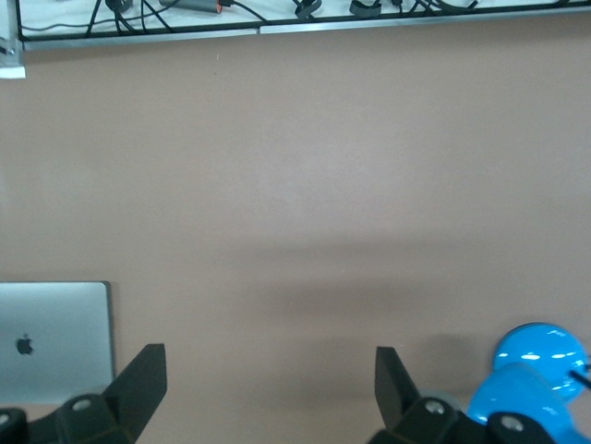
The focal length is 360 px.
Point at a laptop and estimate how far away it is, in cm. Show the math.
Location: (56, 344)
Endpoints: (57, 282), (57, 403)
Apparent size = 403 − 282 = 121 px
Physical size ≈ 21.1 cm
Distance = focal length × physical size / apparent size = 360 × 21.1 / 121 = 62.8 cm
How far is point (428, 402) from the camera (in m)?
0.105
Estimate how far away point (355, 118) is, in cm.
55.8
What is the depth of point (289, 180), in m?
0.571
